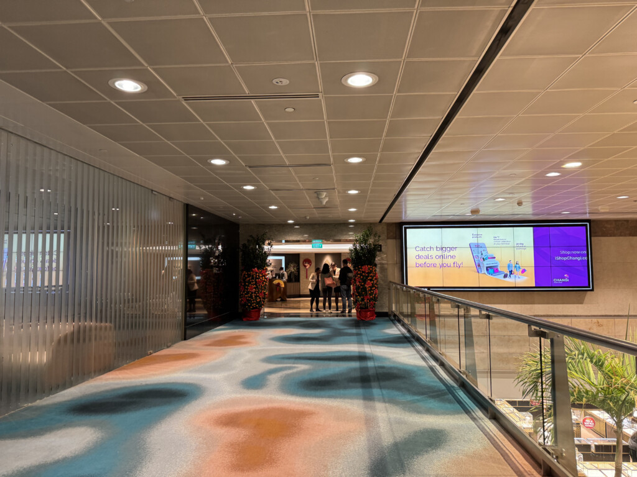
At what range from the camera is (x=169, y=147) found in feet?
16.5

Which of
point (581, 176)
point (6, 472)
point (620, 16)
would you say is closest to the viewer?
point (620, 16)

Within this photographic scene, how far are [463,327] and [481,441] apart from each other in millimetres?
1604

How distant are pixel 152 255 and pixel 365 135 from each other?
458 cm

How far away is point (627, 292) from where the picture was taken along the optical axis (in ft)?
41.1

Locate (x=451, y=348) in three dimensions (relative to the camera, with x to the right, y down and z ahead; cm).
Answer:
(168, 139, 552)

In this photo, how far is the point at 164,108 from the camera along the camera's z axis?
151 inches

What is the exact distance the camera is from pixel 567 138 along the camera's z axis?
4.87 metres

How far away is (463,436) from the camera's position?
3.65 meters

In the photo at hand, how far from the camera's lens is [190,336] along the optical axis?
9031 mm

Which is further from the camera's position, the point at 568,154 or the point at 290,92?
the point at 568,154

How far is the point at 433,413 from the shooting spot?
425cm

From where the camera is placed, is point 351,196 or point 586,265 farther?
point 586,265

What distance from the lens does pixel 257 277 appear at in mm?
11898

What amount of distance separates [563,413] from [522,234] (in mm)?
10958

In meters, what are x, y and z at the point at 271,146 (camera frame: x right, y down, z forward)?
(-0.55, -1.07, 5.10)

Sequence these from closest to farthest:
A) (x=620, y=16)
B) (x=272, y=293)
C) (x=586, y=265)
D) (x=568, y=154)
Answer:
(x=620, y=16) → (x=568, y=154) → (x=586, y=265) → (x=272, y=293)

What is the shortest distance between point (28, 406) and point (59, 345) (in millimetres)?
721

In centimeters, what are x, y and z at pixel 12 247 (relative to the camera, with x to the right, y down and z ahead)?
(-310, 9, 443)

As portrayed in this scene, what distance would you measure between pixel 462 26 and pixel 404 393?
3.79m

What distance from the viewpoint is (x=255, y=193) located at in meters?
8.04

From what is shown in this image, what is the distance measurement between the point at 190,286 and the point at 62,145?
4.67m
